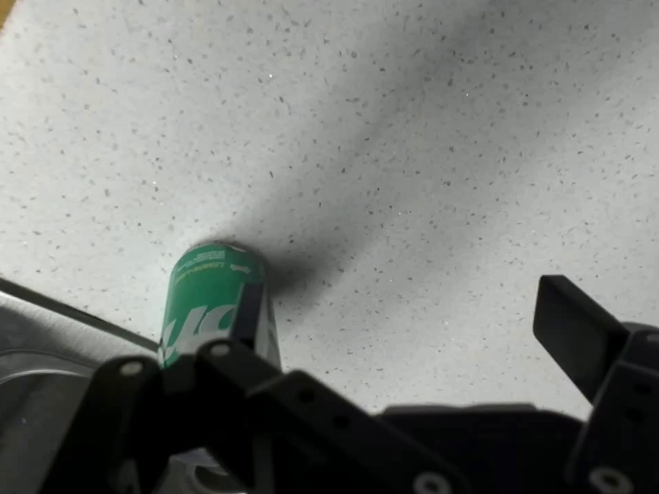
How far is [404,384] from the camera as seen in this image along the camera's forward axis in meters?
0.366

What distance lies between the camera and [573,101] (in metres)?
0.280

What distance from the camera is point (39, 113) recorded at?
0.230 m

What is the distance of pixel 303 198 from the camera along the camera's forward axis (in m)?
0.278

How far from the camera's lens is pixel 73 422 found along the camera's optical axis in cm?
8.8

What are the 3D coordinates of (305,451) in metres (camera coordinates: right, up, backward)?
(-0.004, -0.034, -0.085)

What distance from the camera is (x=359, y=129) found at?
264 millimetres

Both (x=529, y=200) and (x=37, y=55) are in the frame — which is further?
(x=529, y=200)

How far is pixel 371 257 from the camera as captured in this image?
30.6 centimetres

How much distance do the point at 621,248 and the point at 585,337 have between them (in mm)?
242

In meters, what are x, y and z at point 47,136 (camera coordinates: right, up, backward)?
(-0.136, 0.053, -0.235)

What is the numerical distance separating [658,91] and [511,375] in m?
0.211

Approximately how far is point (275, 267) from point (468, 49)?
157 mm

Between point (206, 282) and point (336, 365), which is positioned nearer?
point (206, 282)

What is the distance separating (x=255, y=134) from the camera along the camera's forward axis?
0.255 meters

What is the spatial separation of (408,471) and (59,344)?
284 mm

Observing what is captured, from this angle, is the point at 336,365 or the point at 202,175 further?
the point at 336,365
